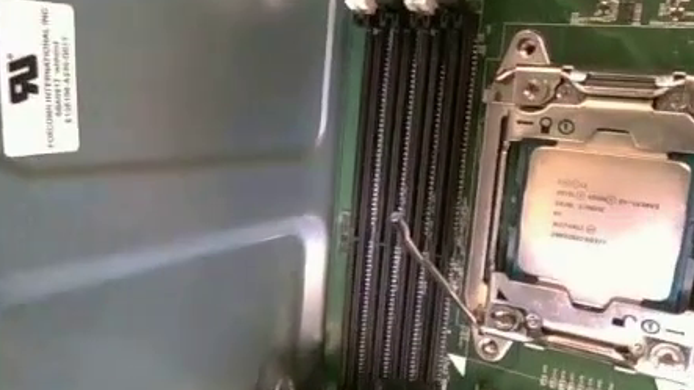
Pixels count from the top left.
the cpu near (613, 221) real width = 1.7 inches
the cpu near (613, 221) depth = 6.7 inches
